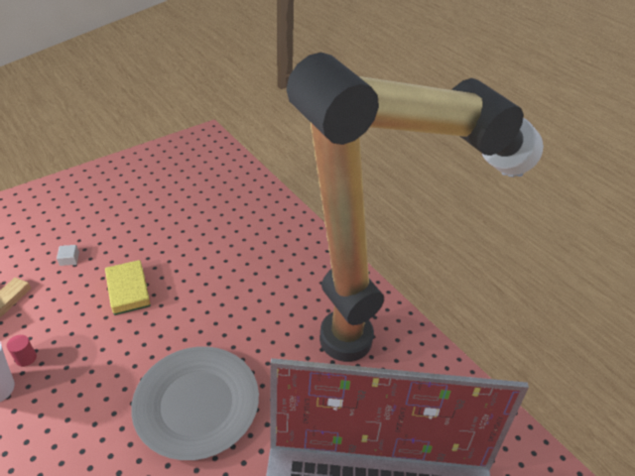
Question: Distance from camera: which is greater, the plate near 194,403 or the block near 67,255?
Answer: The block.

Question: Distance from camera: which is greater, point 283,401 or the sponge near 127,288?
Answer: The sponge near 127,288.

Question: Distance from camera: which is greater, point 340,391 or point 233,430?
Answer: Point 233,430.

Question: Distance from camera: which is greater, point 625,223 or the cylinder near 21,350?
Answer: Point 625,223.

